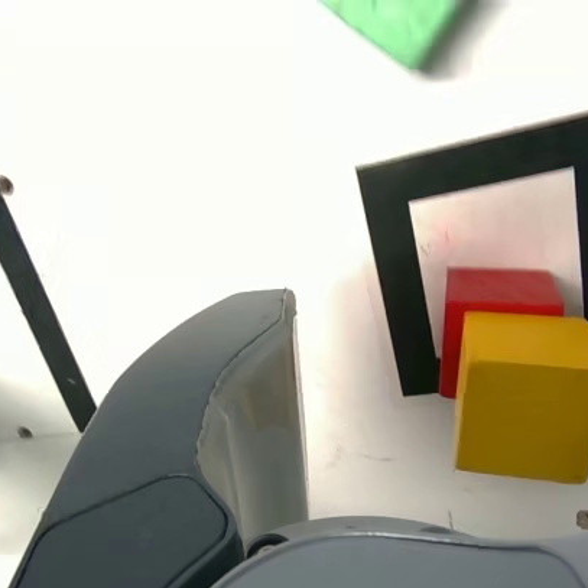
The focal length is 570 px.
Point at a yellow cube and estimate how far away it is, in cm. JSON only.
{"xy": [535, 372], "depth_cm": 16.4}
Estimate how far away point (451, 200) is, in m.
0.224
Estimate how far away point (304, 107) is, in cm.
22.3
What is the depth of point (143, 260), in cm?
27.1
